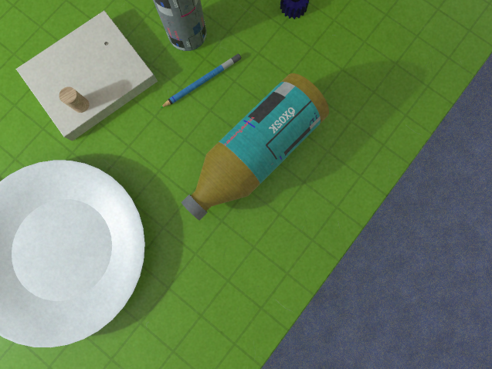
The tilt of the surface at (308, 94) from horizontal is 9°.
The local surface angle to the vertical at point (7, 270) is 70°.
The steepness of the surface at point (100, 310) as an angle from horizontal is 25°.
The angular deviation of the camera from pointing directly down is 8°.
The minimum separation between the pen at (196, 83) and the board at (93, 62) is 0.032 m.
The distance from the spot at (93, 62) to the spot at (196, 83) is 0.136 m.
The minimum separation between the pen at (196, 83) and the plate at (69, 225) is 0.110 m.
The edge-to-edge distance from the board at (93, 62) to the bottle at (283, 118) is 0.130 m.
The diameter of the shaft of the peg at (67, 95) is 0.021 m.
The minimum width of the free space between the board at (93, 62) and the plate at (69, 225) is 0.031 m.
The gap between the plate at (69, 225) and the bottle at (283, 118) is 0.056 m.
